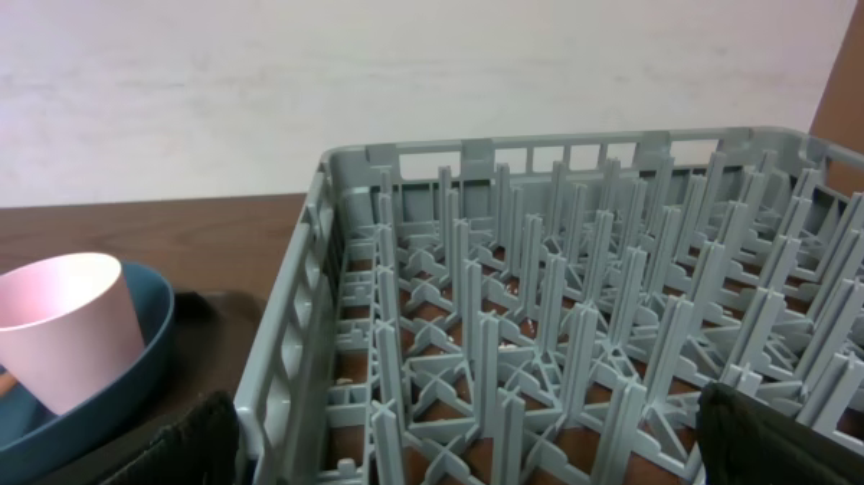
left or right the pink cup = left
